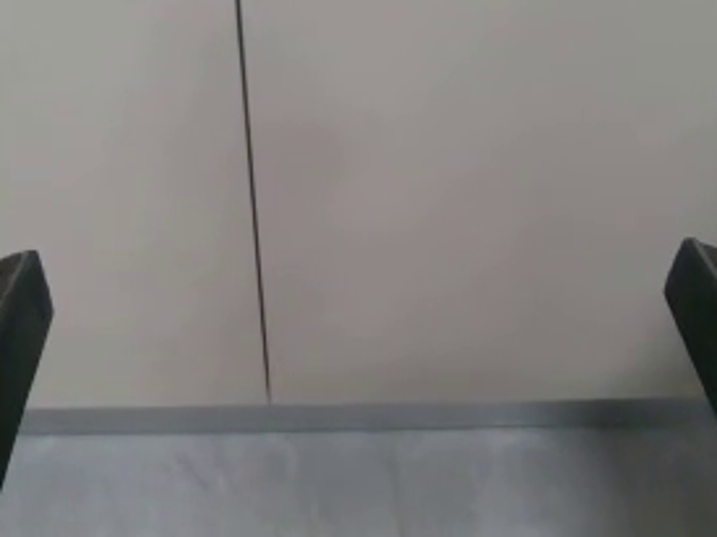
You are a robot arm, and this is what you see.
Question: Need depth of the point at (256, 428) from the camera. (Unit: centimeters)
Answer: About 88.9 cm.

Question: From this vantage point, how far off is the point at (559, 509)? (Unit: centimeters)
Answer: I'd say 83.4 cm.

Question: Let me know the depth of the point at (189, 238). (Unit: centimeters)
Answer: That's 63.4 cm.

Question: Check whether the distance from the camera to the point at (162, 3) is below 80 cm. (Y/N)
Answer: Y.

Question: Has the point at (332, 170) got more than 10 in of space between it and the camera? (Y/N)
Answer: Y.

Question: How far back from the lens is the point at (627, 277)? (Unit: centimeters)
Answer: The point at (627, 277) sits about 69.3 cm away.

